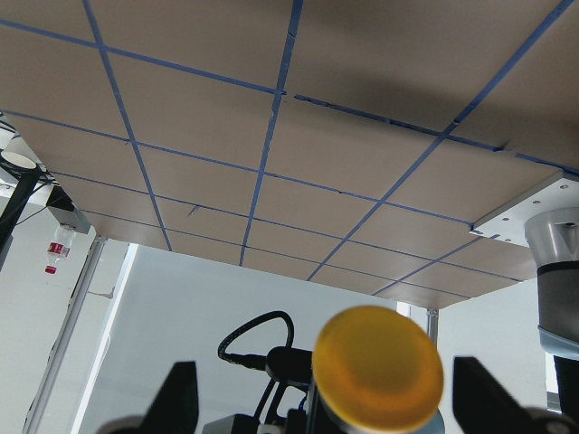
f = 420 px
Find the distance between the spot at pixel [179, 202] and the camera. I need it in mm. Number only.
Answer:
1021
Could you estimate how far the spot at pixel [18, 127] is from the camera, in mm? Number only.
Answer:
811
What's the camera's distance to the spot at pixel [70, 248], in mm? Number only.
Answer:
1399
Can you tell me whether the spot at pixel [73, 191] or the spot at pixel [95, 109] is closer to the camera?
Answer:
spot at pixel [95, 109]
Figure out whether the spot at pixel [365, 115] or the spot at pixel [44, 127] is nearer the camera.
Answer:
spot at pixel [365, 115]
